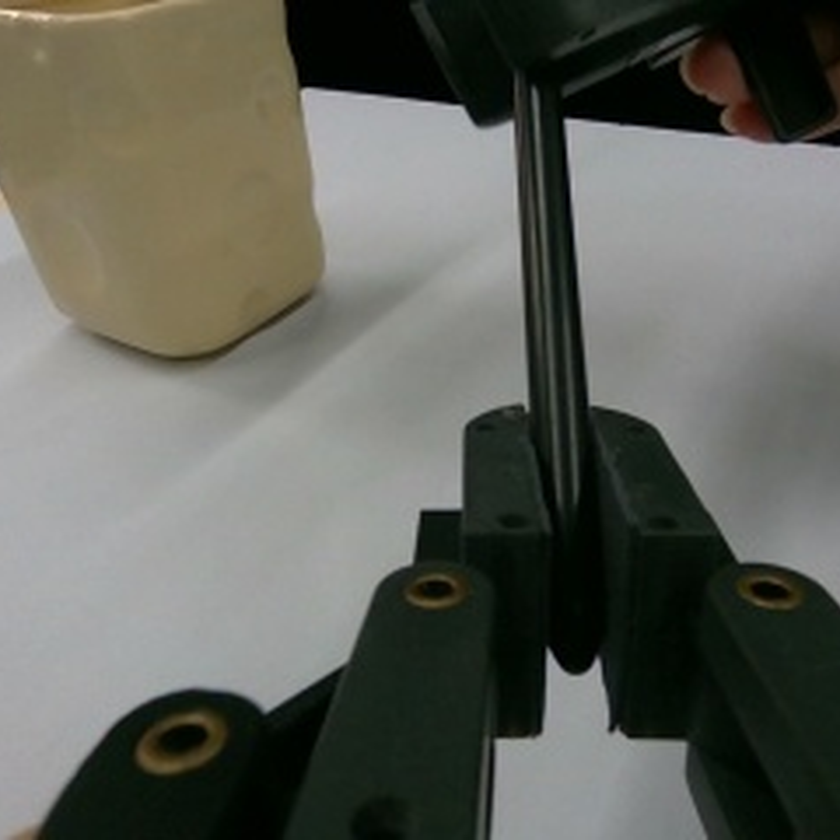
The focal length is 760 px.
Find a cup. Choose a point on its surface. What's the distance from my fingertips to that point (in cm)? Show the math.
Where the fingertips would meet: at (558, 470), depth ≈ 11.4 cm
Cup: at (131, 96), depth ≈ 20.9 cm
Ahead = object depth - fingertip depth = 20.9 - 11.4 = 9.5 cm
Right of the fingertips ≈ -11.0 cm
Down from the fingertips ≈ -9.7 cm
Straight-line distance = √(ahead² + right² + down²) = √(9.5² + (-11.0)² + (-9.7)²) = 17.5 cm
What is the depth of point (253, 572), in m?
0.190
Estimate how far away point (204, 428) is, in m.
0.237
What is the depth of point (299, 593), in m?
0.185
